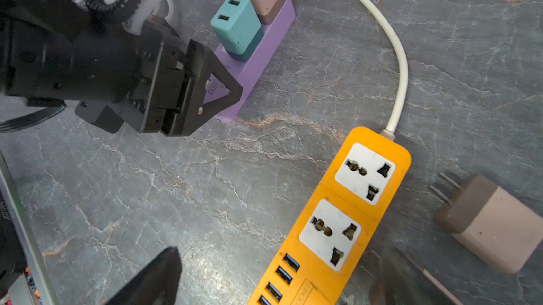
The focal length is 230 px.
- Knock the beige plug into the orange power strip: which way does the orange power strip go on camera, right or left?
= left
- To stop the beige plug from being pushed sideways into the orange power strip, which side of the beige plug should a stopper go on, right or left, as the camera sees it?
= left
